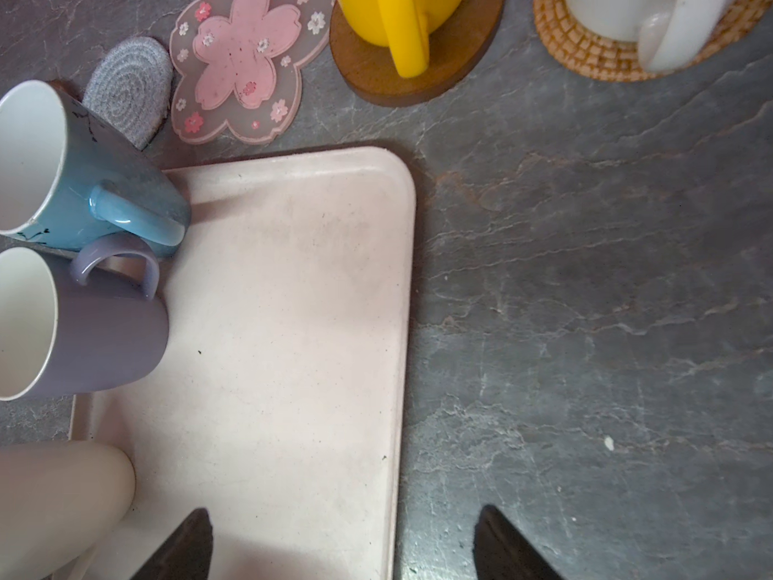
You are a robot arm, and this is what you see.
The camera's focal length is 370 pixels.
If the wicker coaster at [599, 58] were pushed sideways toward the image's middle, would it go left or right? Left
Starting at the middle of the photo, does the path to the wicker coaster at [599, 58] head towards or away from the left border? Away from
